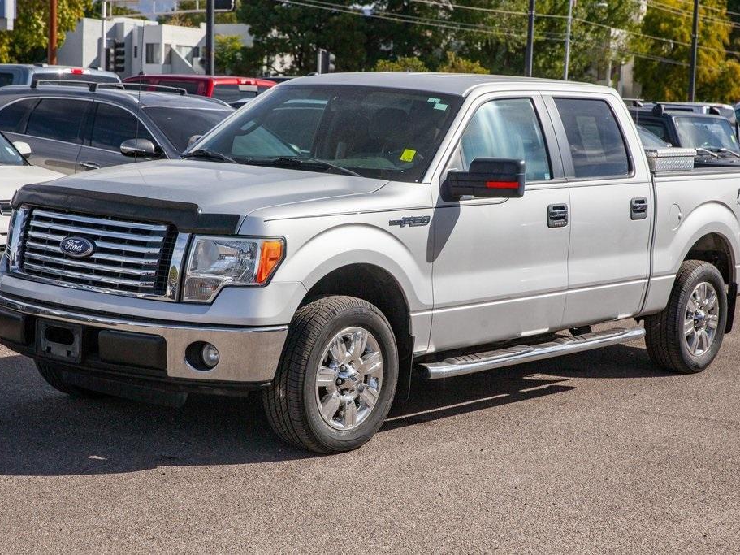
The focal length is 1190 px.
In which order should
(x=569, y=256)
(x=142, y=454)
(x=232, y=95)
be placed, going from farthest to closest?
(x=232, y=95) > (x=569, y=256) > (x=142, y=454)

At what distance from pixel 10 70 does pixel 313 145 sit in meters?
13.7

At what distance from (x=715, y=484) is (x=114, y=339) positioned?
282cm

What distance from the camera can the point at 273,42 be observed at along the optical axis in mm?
66799

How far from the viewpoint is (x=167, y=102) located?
11940 millimetres

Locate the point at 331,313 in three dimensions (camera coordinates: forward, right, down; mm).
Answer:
(5478, -175, 164)

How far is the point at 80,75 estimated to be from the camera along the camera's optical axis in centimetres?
1910

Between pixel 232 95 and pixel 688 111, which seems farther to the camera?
pixel 232 95

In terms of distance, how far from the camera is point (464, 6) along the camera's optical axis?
68.0m

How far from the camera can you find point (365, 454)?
227 inches

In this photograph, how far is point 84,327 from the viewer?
543 centimetres

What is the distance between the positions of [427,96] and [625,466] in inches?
88.9

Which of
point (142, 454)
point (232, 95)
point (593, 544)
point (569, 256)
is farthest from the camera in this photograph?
point (232, 95)

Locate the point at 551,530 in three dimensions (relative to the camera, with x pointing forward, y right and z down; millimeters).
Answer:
(4767, 725, 1011)

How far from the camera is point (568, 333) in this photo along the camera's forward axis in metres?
9.23

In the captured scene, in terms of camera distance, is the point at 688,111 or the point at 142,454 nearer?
the point at 142,454

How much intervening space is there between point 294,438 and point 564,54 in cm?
6680

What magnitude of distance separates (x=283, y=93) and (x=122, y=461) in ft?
8.58

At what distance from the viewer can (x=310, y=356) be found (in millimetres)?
5405

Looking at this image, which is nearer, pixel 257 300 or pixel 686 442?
pixel 257 300

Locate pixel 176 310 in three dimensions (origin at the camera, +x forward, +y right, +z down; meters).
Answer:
(5.26, -0.85, 0.14)

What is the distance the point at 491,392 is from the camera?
7.26 m

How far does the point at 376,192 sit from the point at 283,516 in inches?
69.1
